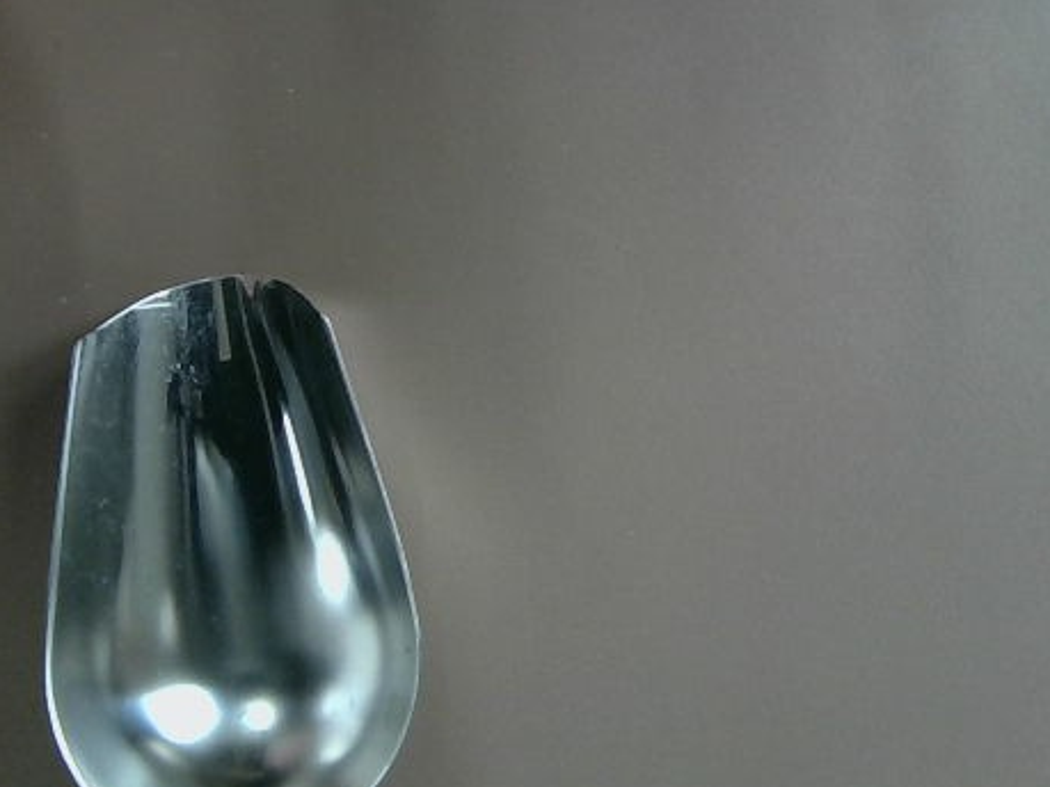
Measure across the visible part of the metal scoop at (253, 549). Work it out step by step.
Physical size ≈ 9.1 cm
Edge pixels: (53, 549), (399, 549)
Size in pixels = 399 - 53 = 346 px
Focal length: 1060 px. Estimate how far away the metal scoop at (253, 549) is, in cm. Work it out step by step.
Depth = focal length * physical size / size in pixels = 1060 * 9.1 / 346 = 27.9 cm
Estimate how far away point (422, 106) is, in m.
0.299
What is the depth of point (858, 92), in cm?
29.9
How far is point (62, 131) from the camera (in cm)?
30.0
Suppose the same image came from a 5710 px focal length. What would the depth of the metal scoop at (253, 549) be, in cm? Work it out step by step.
Depth = focal length * physical size / size in pixels = 5710 * 9.1 / 346 = 150.2 cm
